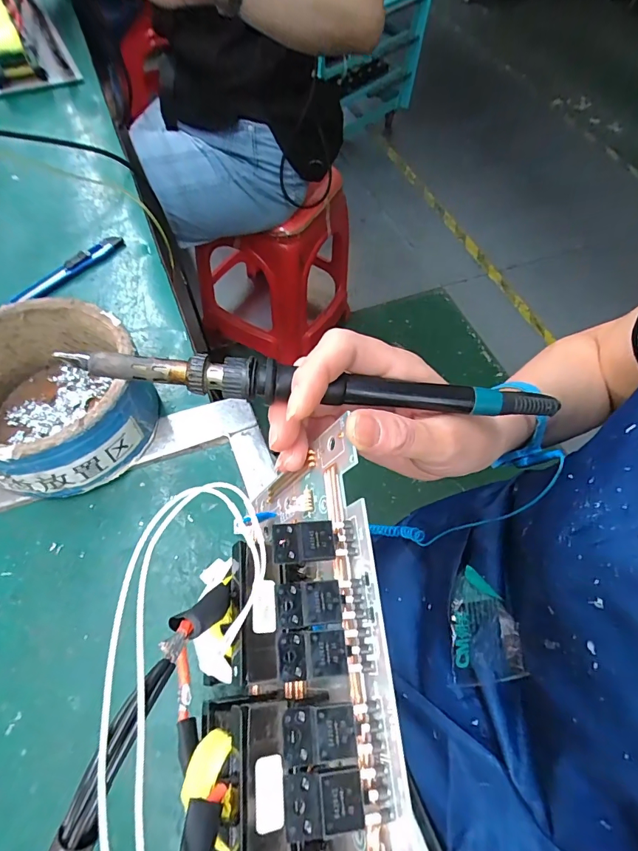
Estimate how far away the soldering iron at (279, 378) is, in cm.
19.8
